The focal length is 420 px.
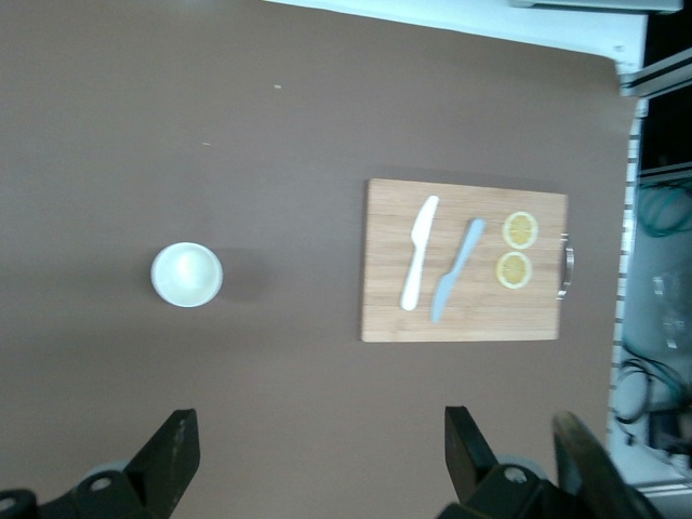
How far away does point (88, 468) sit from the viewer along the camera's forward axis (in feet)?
1.814

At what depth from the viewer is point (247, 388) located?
59.2 cm

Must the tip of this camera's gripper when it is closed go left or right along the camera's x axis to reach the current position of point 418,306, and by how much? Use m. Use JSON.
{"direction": "right", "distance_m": 0.116}

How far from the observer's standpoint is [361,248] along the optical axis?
2.022 ft

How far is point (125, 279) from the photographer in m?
0.551

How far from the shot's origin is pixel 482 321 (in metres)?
0.652

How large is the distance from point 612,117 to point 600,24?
151mm

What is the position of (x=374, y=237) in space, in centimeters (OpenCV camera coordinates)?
(3.8, -3.4, 60.6)

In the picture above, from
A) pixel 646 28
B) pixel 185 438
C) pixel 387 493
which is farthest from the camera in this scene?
pixel 646 28

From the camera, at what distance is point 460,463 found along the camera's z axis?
0.127 meters

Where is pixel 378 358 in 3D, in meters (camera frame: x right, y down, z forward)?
(0.046, 0.147, 0.631)

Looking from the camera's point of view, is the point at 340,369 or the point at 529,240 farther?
the point at 529,240

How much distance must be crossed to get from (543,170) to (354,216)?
1.061 ft

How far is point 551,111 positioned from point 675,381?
0.897 m

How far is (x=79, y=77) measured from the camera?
20.74 inches

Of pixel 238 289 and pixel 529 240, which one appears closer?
pixel 238 289

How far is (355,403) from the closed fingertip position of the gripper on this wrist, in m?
0.488

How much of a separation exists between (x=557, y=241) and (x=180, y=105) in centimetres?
60.1

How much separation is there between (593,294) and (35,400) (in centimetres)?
84.6

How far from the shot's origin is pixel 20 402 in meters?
0.532

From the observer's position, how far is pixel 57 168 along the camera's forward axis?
527mm

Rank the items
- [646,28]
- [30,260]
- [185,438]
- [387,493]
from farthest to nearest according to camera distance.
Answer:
[646,28] > [387,493] > [30,260] > [185,438]

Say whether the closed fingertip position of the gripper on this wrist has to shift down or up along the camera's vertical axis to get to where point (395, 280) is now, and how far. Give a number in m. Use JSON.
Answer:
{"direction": "up", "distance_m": 0.031}

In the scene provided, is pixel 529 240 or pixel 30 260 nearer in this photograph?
pixel 30 260

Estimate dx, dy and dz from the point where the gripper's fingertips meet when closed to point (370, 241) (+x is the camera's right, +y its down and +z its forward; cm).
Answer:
(4.2, -8.8, 44.2)

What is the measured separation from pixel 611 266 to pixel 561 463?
72.3 cm

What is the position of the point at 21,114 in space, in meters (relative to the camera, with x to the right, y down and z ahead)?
(-0.407, -0.183, 0.516)
